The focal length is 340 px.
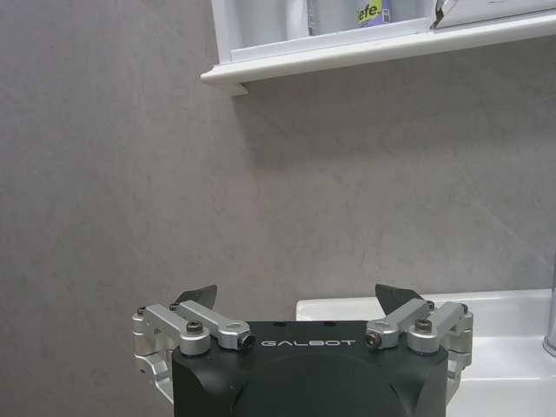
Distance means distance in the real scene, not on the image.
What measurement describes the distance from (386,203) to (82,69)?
57.4 centimetres

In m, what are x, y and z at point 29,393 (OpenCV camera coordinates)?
(-0.568, 0.411, 0.764)

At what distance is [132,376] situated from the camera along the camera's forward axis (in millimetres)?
709

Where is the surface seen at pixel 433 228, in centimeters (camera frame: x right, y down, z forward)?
(24.8, 2.6, 55.0)

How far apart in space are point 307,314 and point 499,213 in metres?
0.35

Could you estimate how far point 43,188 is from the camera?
2.148 ft

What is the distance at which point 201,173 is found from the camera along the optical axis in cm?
59.6

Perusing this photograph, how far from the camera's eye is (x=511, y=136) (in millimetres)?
507

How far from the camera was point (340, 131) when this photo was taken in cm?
54.5

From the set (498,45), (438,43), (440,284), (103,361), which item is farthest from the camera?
(103,361)

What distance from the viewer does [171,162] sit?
23.69 inches

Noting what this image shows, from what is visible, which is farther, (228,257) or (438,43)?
(228,257)

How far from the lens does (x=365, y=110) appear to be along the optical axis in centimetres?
53.3

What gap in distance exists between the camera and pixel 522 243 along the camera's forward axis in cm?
53.3

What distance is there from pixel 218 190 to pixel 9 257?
482 mm

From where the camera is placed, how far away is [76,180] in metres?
0.64

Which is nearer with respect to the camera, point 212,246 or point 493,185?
point 493,185

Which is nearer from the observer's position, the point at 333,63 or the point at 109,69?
the point at 333,63

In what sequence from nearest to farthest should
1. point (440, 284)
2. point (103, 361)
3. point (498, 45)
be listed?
point (498, 45), point (440, 284), point (103, 361)

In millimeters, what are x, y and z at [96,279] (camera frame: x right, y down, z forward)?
(-365, 134, 675)

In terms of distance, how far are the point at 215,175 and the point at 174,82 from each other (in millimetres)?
169

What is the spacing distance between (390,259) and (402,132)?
208mm

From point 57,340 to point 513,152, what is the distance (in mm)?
931
